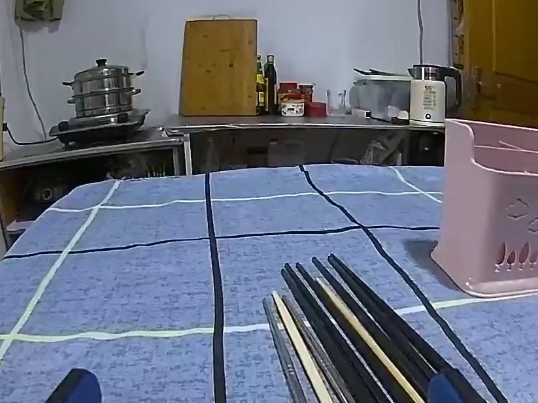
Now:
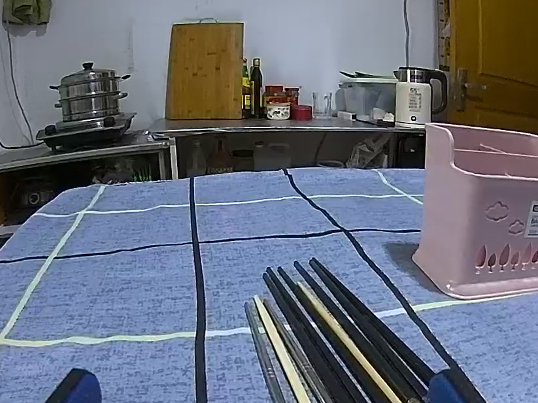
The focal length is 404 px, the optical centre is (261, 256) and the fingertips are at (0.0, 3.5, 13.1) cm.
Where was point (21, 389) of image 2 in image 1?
[34, 385]
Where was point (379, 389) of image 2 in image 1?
[401, 388]
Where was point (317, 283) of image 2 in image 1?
[336, 279]
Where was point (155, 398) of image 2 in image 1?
[172, 394]
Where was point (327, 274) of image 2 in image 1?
[346, 270]
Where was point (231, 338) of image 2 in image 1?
[249, 334]
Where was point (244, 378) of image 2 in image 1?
[263, 375]
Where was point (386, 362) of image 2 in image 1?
[407, 360]
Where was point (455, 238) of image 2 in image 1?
[475, 235]
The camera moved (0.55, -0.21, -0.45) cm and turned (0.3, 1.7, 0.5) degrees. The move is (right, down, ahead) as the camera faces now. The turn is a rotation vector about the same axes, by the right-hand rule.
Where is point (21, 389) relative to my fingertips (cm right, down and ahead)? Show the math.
In image 1: (34, 385)
Lens distortion: too large to triangulate
Estimated depth ≈ 21.7 cm
Right of the camera ≈ -15.5 cm
Down from the camera ≈ 8.6 cm
Offset = (right, down, depth) - fingertips = (-15.5, 8.6, 21.7) - (0.0, 3.5, 13.1) = (-15.5, 5.1, 8.6) cm
If I closed now, would that point be between the fingertips? no
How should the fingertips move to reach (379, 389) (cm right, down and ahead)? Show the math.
In image 1: (401, 388)
Lens distortion: too large to triangulate
Estimated depth ≈ 22.3 cm
Right of the camera ≈ 7.0 cm
Down from the camera ≈ 7.9 cm
Offset = (right, down, depth) - fingertips = (7.0, 7.9, 22.3) - (0.0, 3.5, 13.1) = (7.0, 4.4, 9.2) cm
If I closed now, would that point be between the fingertips? no
